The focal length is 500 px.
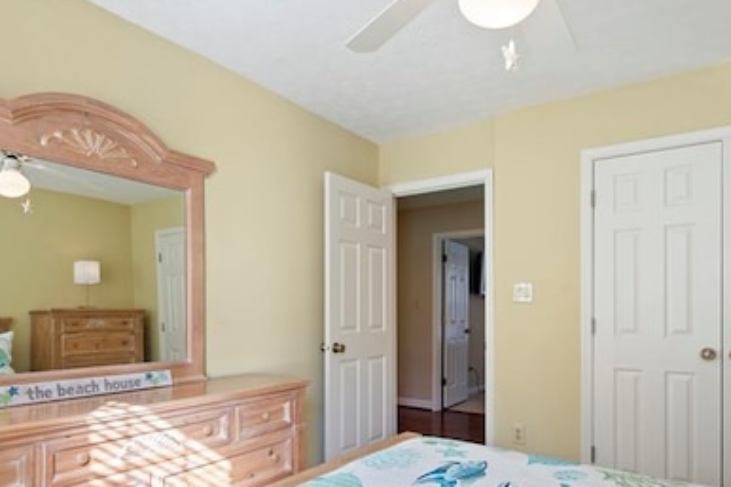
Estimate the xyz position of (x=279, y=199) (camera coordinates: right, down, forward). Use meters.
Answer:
(-0.55, -0.26, 3.19)

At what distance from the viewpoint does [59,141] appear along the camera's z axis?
2.07 metres

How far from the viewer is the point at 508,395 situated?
3317mm

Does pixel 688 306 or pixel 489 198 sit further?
pixel 489 198

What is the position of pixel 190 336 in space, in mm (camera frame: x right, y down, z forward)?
(-900, 483, 2498)

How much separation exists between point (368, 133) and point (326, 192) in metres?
0.77

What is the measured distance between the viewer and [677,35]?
2.59 meters

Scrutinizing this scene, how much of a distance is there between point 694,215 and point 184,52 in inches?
113

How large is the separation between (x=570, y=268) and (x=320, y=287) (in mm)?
1621

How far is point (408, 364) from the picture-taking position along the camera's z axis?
589 centimetres

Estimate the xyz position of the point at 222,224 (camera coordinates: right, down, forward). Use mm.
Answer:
(-797, -91, 2784)

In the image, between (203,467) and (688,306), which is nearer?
(203,467)

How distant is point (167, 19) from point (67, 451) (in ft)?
6.21

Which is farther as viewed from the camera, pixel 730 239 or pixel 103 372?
pixel 730 239

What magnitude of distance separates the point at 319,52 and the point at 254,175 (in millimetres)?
777

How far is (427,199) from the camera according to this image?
577 centimetres

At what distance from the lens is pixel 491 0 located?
4.29 ft

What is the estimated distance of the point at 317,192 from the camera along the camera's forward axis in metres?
3.51

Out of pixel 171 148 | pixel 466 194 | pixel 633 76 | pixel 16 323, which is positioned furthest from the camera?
pixel 466 194

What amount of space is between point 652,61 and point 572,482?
2.38 meters

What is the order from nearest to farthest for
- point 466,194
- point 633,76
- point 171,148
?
1. point 171,148
2. point 633,76
3. point 466,194

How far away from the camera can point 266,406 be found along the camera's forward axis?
91.4 inches

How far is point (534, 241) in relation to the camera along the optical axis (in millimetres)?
3358
